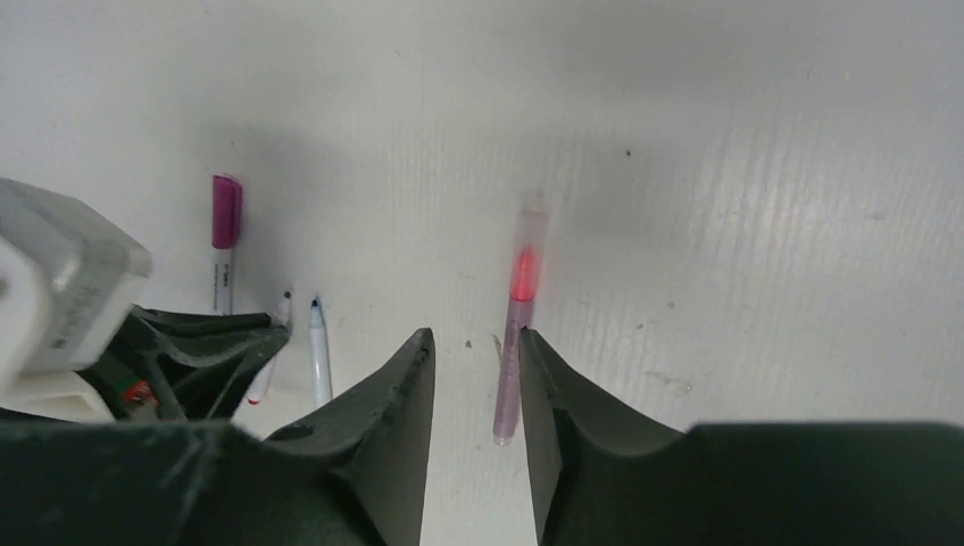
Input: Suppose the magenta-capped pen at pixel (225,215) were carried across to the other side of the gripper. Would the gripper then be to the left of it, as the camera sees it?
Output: yes
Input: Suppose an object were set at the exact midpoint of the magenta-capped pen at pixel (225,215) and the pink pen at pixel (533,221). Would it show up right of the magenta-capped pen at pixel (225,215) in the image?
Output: yes
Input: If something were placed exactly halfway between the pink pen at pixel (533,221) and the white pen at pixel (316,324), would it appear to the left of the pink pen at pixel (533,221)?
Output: yes
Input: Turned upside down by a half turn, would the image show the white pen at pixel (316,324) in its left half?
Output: no
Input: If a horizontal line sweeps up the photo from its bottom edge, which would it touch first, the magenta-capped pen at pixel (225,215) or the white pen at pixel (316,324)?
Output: the white pen
